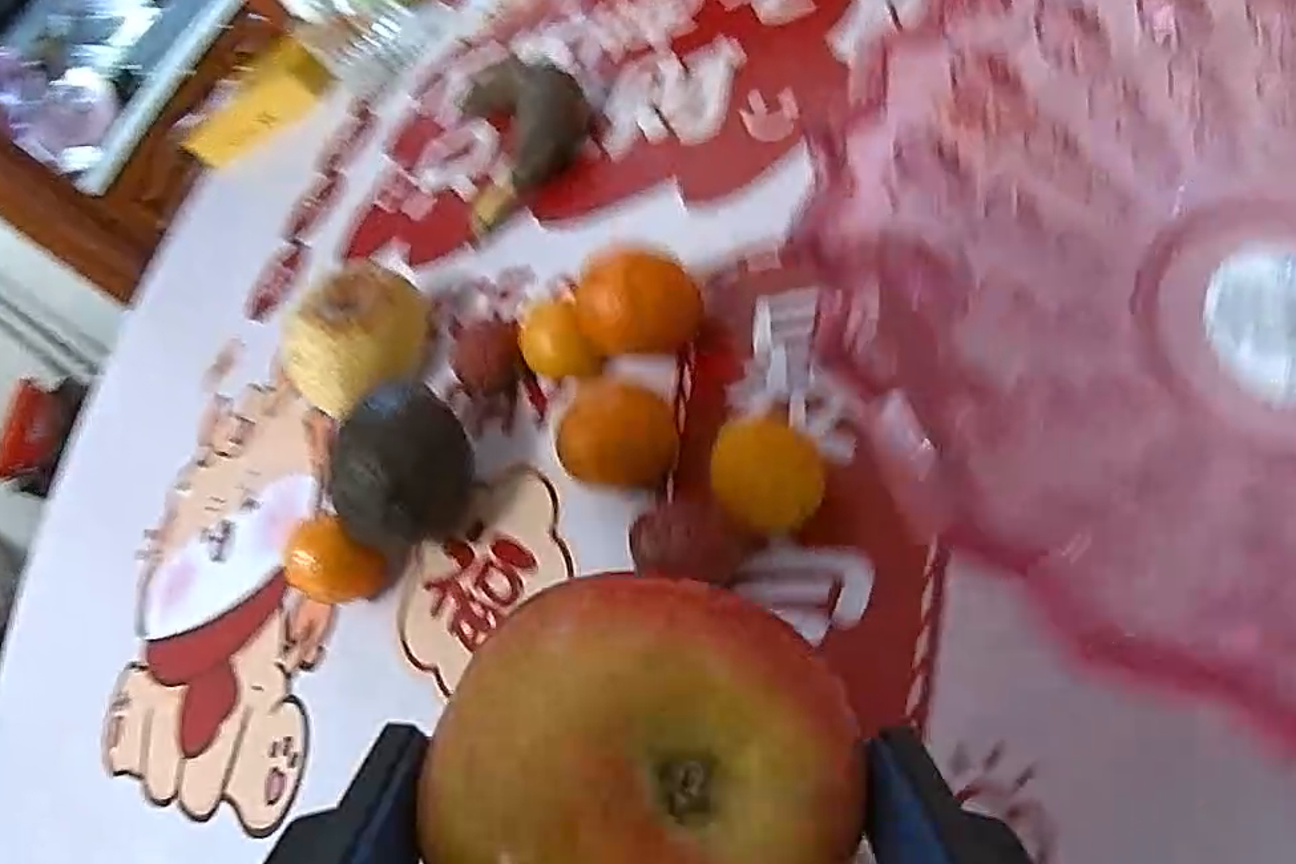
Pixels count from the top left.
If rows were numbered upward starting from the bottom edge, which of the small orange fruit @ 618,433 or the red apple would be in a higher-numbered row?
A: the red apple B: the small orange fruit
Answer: B: the small orange fruit
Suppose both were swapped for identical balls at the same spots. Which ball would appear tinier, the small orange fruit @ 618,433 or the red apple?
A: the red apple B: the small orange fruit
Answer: B: the small orange fruit
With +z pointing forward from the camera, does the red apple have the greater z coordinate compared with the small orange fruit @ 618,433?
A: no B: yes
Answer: A: no
